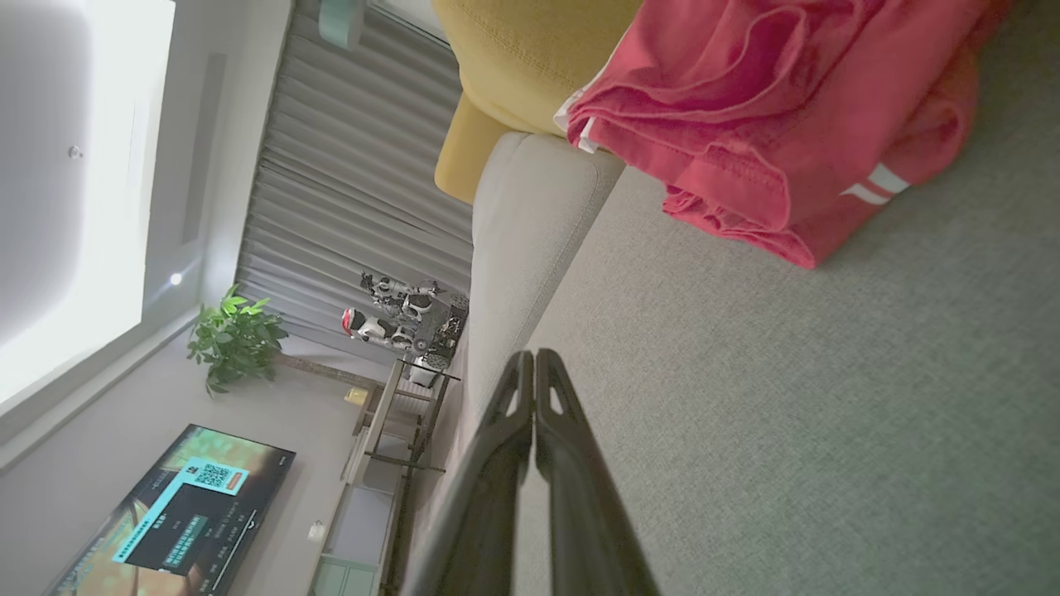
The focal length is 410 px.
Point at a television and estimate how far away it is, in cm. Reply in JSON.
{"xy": [171, 540], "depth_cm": 216.3}
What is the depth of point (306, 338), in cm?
416.9
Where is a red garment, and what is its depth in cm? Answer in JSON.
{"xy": [785, 104], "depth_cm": 13.4}
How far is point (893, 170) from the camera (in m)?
0.136
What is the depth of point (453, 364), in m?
3.408
